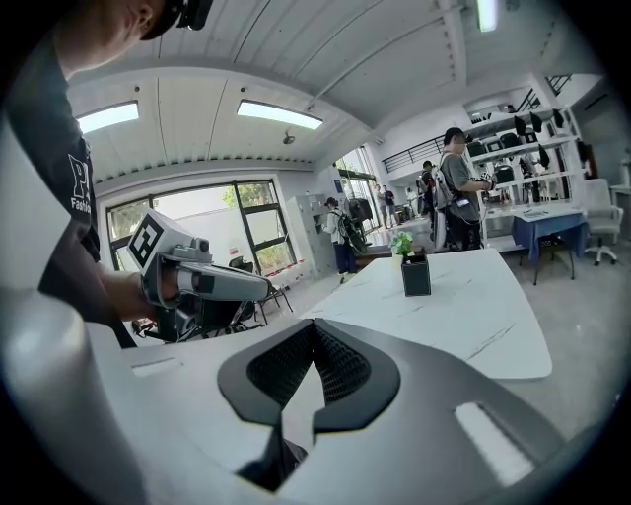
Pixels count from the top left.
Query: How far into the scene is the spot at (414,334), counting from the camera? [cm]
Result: about 29.6cm
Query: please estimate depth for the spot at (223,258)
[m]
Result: about 2.653m
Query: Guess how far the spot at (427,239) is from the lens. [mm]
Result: about 2793mm
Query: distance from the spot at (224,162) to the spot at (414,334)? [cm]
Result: about 342.8cm
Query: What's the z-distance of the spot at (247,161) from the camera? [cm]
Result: about 266.2cm
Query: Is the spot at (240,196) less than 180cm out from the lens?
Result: no
